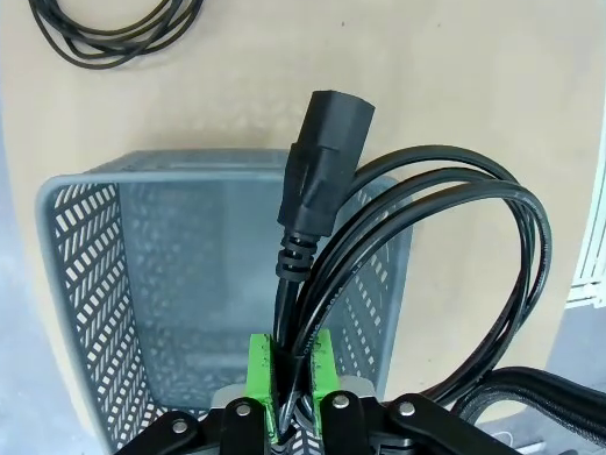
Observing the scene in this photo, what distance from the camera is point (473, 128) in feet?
1.146

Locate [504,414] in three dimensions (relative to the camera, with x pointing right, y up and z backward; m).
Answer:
(0.278, -0.257, -0.493)

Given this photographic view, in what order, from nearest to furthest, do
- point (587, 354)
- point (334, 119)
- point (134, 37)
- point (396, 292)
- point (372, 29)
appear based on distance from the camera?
point (334, 119)
point (396, 292)
point (134, 37)
point (372, 29)
point (587, 354)

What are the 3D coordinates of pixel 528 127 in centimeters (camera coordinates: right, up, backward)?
(21.6, 9.5, -35.3)

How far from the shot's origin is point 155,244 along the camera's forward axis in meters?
0.358

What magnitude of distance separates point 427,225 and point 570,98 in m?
0.200

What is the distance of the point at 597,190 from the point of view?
55.4cm

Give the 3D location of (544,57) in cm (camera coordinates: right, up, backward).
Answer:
(23.0, 16.0, -33.0)

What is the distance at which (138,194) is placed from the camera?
0.340 metres

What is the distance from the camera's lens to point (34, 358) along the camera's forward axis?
1425mm

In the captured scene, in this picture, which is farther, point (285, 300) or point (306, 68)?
point (306, 68)

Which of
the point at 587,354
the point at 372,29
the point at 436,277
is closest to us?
the point at 372,29

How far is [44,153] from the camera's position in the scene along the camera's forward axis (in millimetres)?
320

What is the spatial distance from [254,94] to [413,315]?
26.6 cm

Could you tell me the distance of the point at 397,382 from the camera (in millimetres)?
448

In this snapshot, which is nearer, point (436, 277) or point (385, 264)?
point (385, 264)

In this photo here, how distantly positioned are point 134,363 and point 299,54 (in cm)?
31.9

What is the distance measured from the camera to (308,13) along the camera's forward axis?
303 millimetres

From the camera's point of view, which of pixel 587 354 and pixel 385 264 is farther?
pixel 587 354

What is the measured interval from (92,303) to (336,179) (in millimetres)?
244

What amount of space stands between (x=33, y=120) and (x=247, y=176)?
0.769 ft

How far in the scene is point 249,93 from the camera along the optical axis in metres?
0.322

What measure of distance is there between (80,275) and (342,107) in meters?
0.235
